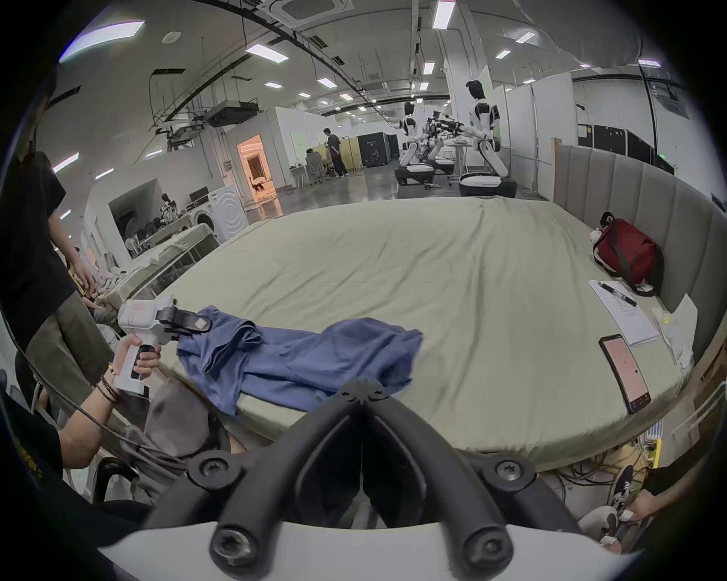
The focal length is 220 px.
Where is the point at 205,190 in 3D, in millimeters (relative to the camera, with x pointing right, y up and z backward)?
(-5379, 3431, -5479)

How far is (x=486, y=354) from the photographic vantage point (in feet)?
0.956

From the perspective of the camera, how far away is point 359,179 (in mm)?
5268

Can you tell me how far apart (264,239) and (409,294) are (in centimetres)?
82.7

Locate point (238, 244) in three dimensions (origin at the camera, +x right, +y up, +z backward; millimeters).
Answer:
(-674, 248, -1018)

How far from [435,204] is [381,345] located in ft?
2.928

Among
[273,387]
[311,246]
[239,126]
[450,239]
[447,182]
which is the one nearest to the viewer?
[273,387]

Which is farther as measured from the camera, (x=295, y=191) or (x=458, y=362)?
(x=295, y=191)

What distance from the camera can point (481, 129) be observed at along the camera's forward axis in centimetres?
164.0

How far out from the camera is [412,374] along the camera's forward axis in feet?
0.964

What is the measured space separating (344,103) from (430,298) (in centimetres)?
853.0

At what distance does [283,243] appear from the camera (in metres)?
0.848

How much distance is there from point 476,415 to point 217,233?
315.7cm

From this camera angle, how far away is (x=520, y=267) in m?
0.440

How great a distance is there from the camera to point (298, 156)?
615.8 centimetres

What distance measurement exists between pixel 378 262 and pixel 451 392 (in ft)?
1.256

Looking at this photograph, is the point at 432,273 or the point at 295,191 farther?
the point at 295,191

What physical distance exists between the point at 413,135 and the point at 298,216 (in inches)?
119.62

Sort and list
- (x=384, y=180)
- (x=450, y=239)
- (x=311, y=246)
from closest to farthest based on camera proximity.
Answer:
(x=450, y=239)
(x=311, y=246)
(x=384, y=180)

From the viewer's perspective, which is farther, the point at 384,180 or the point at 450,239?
the point at 384,180

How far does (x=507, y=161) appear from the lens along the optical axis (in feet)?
9.798

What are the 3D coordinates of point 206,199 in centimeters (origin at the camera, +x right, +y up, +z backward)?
(-200.4, 116.9, -209.3)

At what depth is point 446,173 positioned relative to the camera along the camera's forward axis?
13.233 feet
